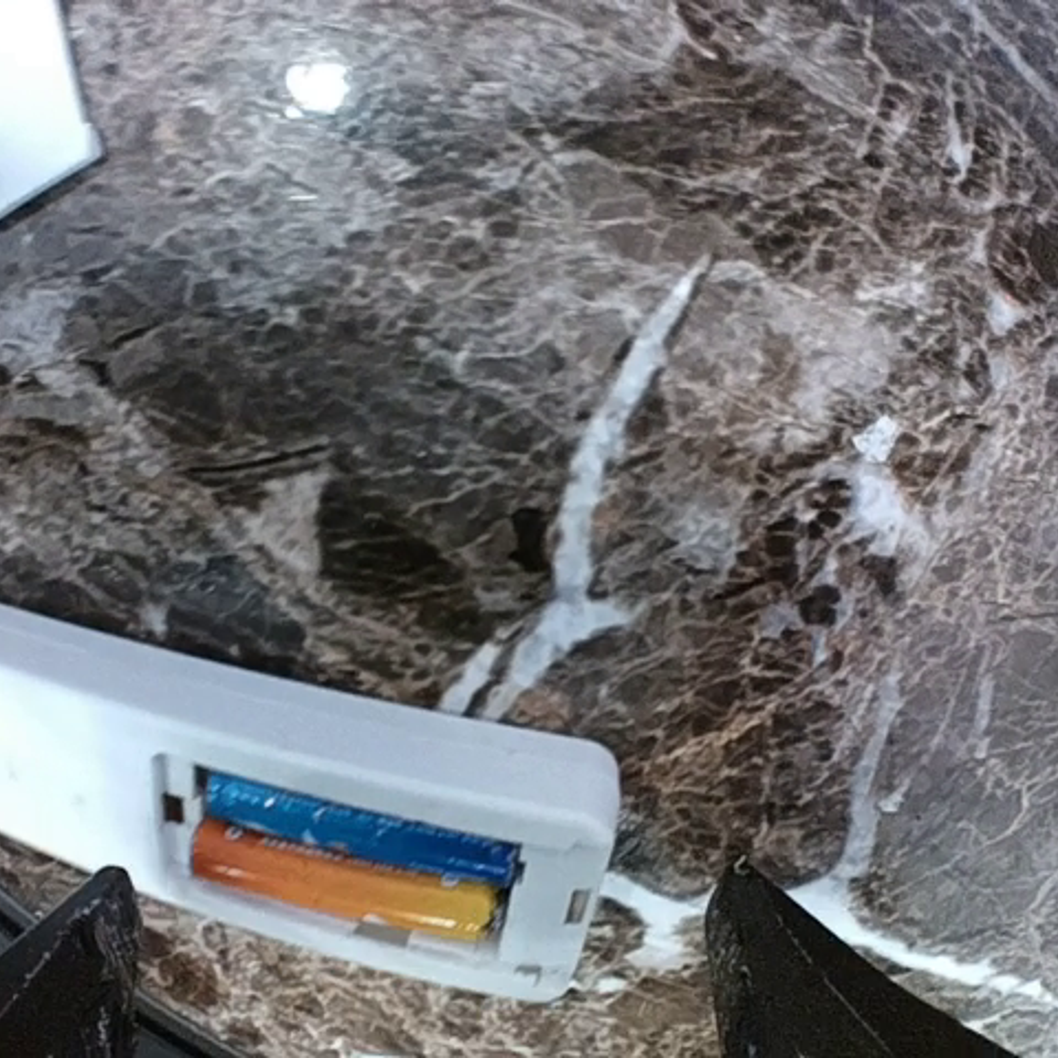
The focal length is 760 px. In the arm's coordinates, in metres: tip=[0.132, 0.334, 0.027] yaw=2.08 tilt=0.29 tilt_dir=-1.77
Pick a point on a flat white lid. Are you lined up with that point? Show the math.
Flat white lid: at (12, 100)
Where the gripper would land: (422, 913)
Gap right in the image ≈ -0.069 m
Gap up in the image ≈ 0.116 m
Image right, in the arm's axes = (cos(yaw), sin(yaw)) = (cos(2.08), sin(2.08)) = (-0.487, 0.873)
Image up, in the arm's axes = (-sin(yaw), cos(yaw)) = (-0.873, -0.487)
Move = gap right × image right + gap up × image up = -0.069 × (-0.487, 0.873) + 0.116 × (-0.873, -0.487) = (-0.068, -0.117) m
Target = tip + move = (0.132, 0.334) + (-0.068, -0.117) = (0.064, 0.217) m
Length of the move = √((-0.068)² + (-0.117)²) = 0.135 m
Lined up (within 0.02 m)? 0.135 ≥ 0.02, so no
